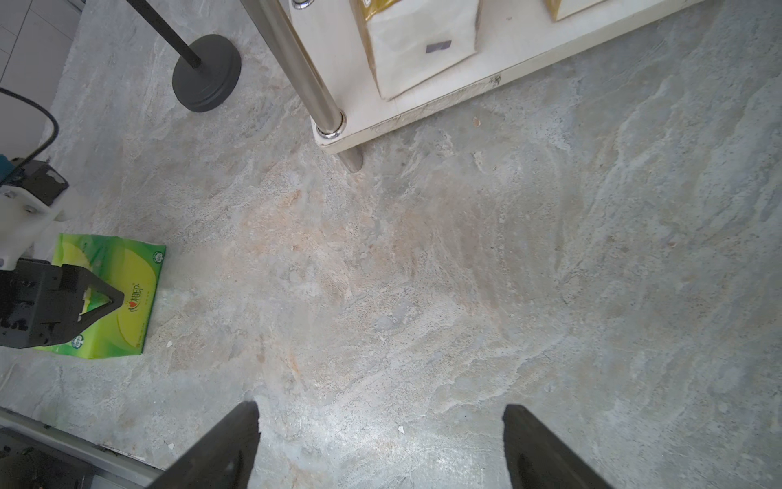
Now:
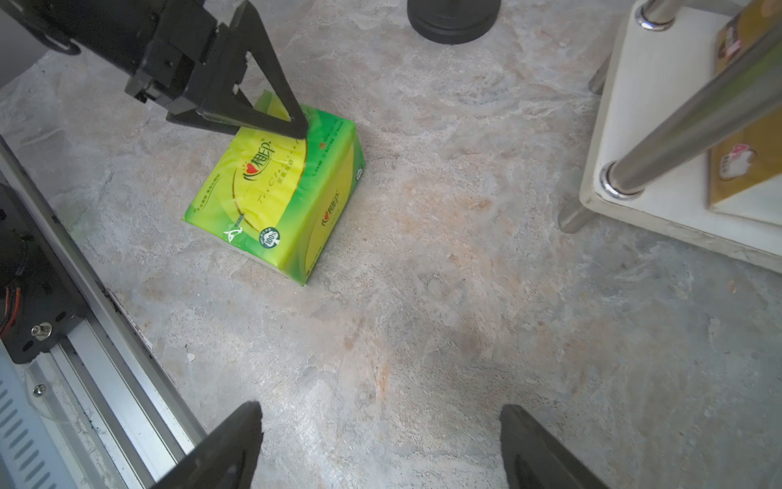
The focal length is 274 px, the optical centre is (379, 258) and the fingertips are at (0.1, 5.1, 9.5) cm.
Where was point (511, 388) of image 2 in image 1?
[374, 304]
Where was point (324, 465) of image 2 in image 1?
[286, 449]
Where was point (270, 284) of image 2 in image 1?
[194, 359]
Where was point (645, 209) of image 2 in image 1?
[352, 131]
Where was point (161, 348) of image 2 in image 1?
[150, 455]
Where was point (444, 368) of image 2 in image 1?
[327, 325]
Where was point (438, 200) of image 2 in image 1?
[267, 216]
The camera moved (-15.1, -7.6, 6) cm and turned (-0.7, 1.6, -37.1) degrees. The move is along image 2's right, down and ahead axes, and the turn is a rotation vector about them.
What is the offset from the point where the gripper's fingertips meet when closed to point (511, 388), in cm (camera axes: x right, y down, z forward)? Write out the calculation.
In image 1: (374, 304)
Lens distortion: small
Corrected for the turn = (374, 304) rotated by (0.7, -1.6, 37.1) degrees = (341, 286)
Parallax in x = 341 - 511 = -170 px
Pixels from centre = 341 - 379 = -38 px
Depth = (focal length * move right - pixels from centre * move ahead) / parallax = (274 * (-15.1) - (-38) * 6) / (-170) = (-4137.4 - (-228)) / (-170) = -3909.4 / (-170) = 23.0 cm
Right of the camera: about 11.1 cm
Down from the camera: about 10.2 cm
Offset = (right, down, depth) - fingertips = (11.1, 10.2, 23.0) - (0.1, 5.1, 9.5) = (11.0, 5.1, 13.5) cm
Is that point where the fingertips would close? no
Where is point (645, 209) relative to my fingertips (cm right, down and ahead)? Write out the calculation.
In image 1: (352, 131)
Lens distortion: small
Corrected for the turn = (352, 131) rotated by (0.7, -1.6, 37.1) degrees = (428, 134)
Parallax in x = 428 - 645 = -217 px
Pixels from centre = 428 - 379 = 49 px
Depth = (focal length * move right - pixels from centre * move ahead) / parallax = (274 * (-15.1) - 49 * 6) / (-217) = (-4137.4 - 294) / (-217) = -4431.4 / (-217) = 20.4 cm
Right of the camera: about 19.9 cm
Down from the camera: about -3.5 cm
Offset = (right, down, depth) - fingertips = (19.9, -3.5, 20.4) - (0.1, 5.1, 9.5) = (19.8, -8.6, 10.9) cm
Is that point where the fingertips would close? no
